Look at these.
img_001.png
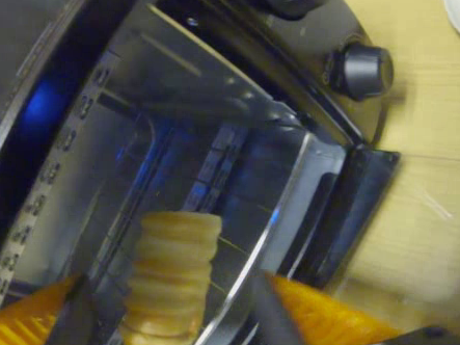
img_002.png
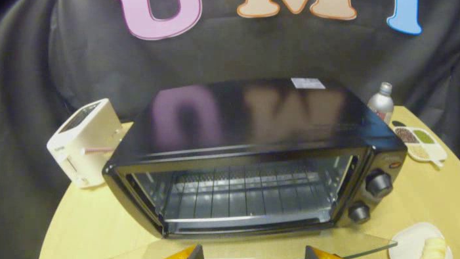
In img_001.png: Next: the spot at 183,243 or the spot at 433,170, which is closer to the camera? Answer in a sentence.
In the comparison between the spot at 183,243 and the spot at 433,170, the closer to the camera is the spot at 183,243.
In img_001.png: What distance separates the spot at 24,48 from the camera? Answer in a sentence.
The depth of the spot at 24,48 is 45.6 cm.
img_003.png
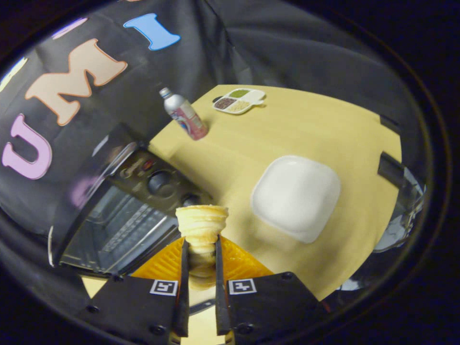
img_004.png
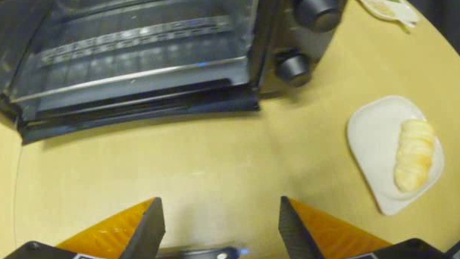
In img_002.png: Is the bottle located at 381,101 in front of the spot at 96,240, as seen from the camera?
no
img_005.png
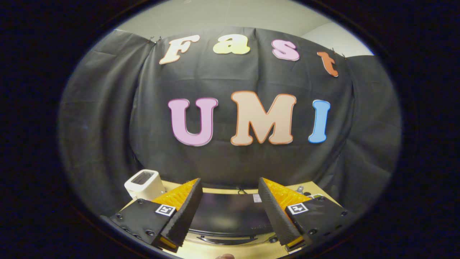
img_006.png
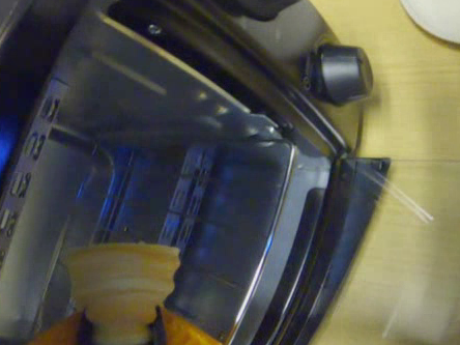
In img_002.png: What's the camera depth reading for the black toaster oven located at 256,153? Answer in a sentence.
The depth at the black toaster oven located at 256,153 is 19.8 cm.
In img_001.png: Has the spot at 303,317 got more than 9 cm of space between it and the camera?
yes
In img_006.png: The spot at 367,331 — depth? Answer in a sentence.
The distance between the lens and the spot at 367,331 is 16.3 cm.
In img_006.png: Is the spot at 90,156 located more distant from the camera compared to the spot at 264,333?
yes
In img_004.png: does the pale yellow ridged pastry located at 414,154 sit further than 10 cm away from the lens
yes
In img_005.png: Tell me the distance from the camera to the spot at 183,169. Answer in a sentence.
The camera sees the spot at 183,169 at a depth of 67.5 cm.
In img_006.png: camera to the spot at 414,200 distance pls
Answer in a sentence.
The camera sees the spot at 414,200 at a depth of 17.9 cm.
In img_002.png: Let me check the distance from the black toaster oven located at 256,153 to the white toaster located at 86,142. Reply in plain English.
Straight-line distance, the black toaster oven located at 256,153 to the white toaster located at 86,142: 40.0 cm.
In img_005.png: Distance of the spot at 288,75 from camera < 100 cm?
yes
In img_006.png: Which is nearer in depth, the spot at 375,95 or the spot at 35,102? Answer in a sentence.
Measured from the camera, the closer of the spot at 375,95 and the spot at 35,102 is the spot at 35,102.
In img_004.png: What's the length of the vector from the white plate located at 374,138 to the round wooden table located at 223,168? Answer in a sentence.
The distance from the white plate located at 374,138 to the round wooden table located at 223,168 is 17.9 cm.
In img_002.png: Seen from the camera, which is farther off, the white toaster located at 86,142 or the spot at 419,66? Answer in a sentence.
Out of the white toaster located at 86,142 and the spot at 419,66, the one further from the camera is the spot at 419,66.
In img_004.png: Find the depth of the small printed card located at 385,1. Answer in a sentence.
The distance between the lens and the small printed card located at 385,1 is 38.9 cm.
